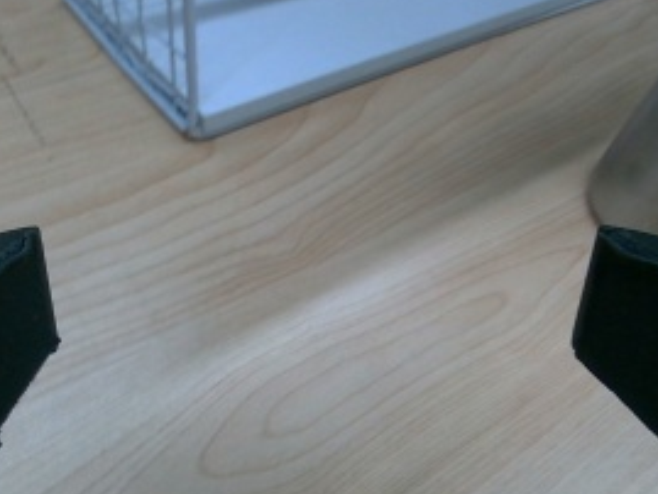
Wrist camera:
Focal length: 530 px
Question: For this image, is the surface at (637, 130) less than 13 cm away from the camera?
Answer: no

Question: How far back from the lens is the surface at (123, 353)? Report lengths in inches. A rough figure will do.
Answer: 6

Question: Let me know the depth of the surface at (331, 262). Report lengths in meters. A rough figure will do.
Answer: 0.20

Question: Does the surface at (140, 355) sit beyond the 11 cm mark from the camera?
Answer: yes

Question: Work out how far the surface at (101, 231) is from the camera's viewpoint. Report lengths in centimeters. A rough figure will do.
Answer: 19

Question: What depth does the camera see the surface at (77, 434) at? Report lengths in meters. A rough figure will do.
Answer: 0.14

